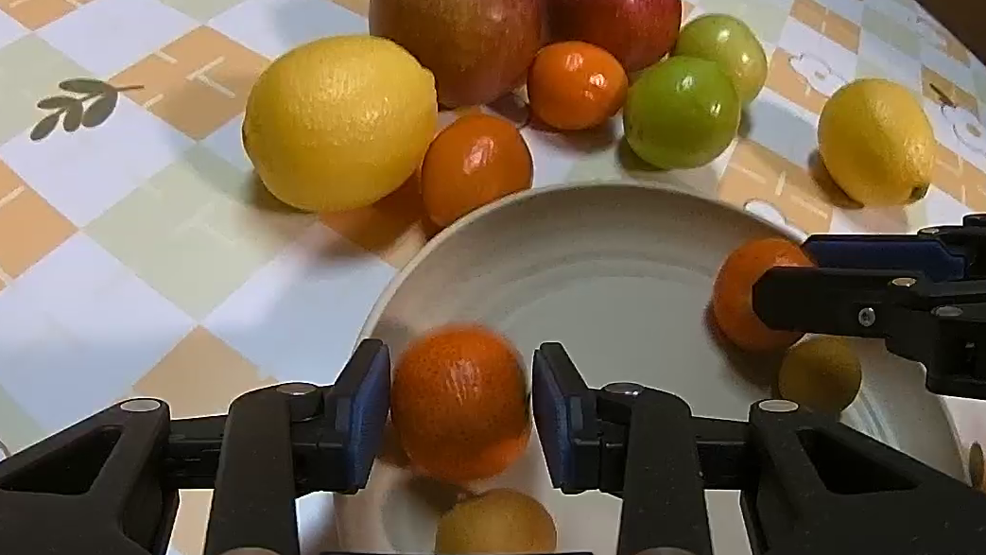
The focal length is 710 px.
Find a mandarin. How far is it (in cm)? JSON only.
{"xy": [458, 386], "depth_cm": 14.4}
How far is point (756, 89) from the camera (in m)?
0.304
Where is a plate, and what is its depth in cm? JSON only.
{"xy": [610, 270], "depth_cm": 23.2}
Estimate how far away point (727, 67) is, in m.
0.298
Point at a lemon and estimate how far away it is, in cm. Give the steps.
Location: (337, 130)
Edges: (242, 135), (436, 111)
Size in the image = √((436 − 242)² + (135 − 111)²) = 195 px
Actual size ≈ 6.1 cm
Depth = focal length × actual size ÷ size in the image = 710 × 6.1 ÷ 195 = 22.2 cm
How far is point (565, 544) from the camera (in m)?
0.166
